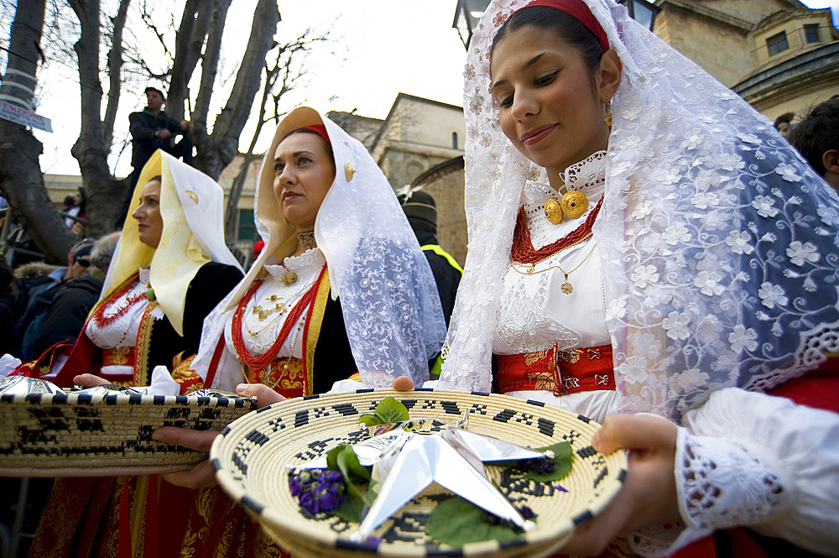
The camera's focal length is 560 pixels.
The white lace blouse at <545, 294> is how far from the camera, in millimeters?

689 mm

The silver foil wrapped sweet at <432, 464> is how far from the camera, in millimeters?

499 mm

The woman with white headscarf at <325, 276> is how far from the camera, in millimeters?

1124 mm

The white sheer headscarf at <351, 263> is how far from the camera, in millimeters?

1078 mm

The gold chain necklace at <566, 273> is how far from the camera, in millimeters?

699 mm

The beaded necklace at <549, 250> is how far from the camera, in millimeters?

751 mm

